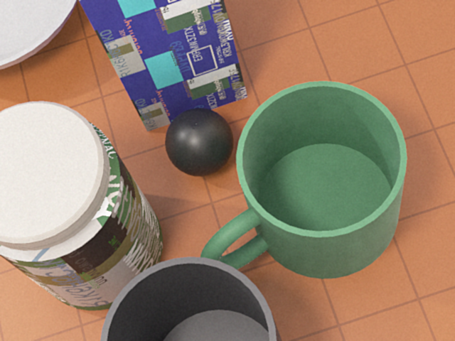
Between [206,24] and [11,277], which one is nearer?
[206,24]

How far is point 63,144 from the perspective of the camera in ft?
1.286

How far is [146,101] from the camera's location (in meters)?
0.497

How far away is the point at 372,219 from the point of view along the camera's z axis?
41.1 centimetres

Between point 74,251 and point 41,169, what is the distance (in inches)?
1.59

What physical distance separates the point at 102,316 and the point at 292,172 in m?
0.136

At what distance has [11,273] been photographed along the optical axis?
0.507m

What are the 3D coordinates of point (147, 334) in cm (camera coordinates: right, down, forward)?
(-4.1, 8.5, 44.6)

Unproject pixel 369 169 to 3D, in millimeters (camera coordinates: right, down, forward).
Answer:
(81, -1, 498)

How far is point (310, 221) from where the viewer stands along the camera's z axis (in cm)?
49.1

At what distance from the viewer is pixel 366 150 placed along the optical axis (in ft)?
1.617

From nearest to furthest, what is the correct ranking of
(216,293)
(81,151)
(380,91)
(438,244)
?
(81,151)
(216,293)
(438,244)
(380,91)

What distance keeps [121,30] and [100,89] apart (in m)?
0.123

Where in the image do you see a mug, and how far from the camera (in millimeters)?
(317,182), 499 millimeters

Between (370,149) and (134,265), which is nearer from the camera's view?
(134,265)

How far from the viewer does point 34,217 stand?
14.97 inches

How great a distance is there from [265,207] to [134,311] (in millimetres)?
117

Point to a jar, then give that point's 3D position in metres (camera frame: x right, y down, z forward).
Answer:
(71, 207), at (-0.068, 0.016, 0.380)

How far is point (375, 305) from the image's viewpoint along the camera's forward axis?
1.549 ft
